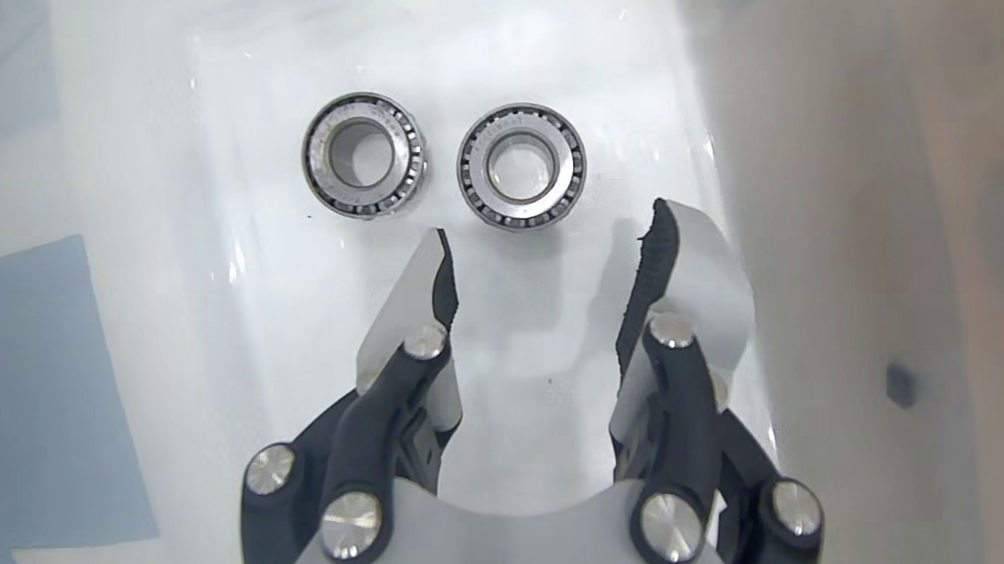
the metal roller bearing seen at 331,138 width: 3.8 cm
